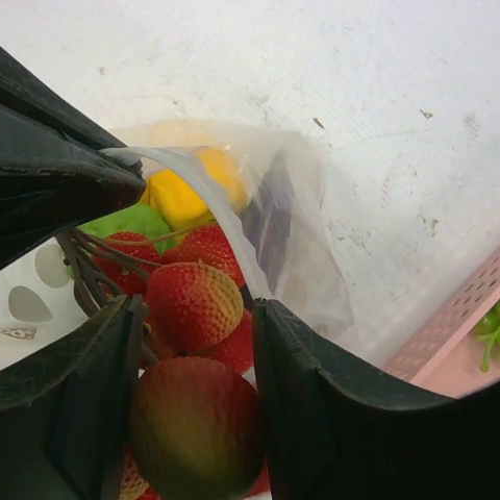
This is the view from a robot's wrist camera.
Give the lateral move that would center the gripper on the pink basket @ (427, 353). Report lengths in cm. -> 15 to the right
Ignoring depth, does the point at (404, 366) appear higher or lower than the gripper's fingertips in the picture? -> Lower.
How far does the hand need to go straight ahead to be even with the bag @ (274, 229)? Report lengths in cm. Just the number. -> 16
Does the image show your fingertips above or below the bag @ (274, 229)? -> Below.
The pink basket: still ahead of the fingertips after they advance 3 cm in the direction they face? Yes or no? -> Yes.
